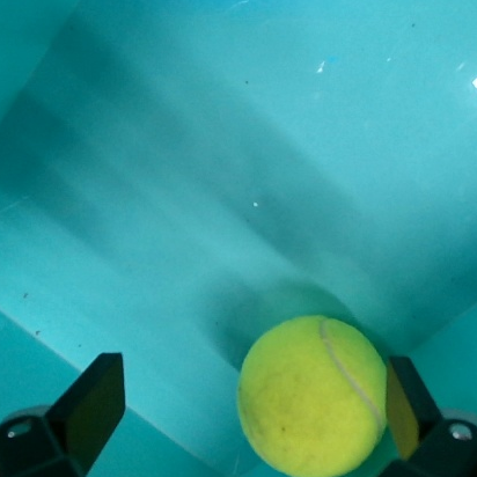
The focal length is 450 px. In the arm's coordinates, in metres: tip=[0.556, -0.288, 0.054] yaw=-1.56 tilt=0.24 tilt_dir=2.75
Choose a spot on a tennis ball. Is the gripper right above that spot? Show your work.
Tennis ball: pixel (313, 396)
Going straight down, the gripper lands at: (275, 293)
Error right in the image ≈ 0.019 m
Error up in the image ≈ -0.018 m
Image right, in the arm's axes = (cos(yaw), sin(yaw)) = (cos(-1.56), sin(-1.56)) = (0.011, -1.000)
Image up, in the arm's axes = (-sin(yaw), cos(yaw)) = (1.000, 0.011)
Move = error right × image right + error up × image up = 0.019 × (0.011, -1.000) + (-0.018) × (1.000, 0.011) = (-0.018, -0.019) m
Target = tip + move = (0.556, -0.288) + (-0.018, -0.019) = (0.538, -0.307) m
Distance to move = √((-0.018)² + (-0.019)²) = 0.026 m
Lined up (within 0.02 m)? 0.026 ≥ 0.02, so no
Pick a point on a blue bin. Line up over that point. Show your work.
Blue bin: pixel (263, 120)
Going straight down, the gripper lands at: (275, 293)
Error right in the image ≈ -0.003 m
Error up in the image ≈ 0.082 m
Image right, in the arm's axes = (cos(yaw), sin(yaw)) = (cos(-1.56), sin(-1.56)) = (0.011, -1.000)
Image up, in the arm's axes = (-sin(yaw), cos(yaw)) = (1.000, 0.011)
Move = error right × image right + error up × image up = -0.003 × (0.011, -1.000) + 0.082 × (1.000, 0.011) = (0.082, 0.004) m
Target = tip + move = (0.556, -0.288) + (0.082, 0.004) = (0.638, -0.284) m
Distance to move = √(0.082² + 0.004²) = 0.082 m
Lined up before moving (within 0.02 m)? 0.082 ≥ 0.02, so no
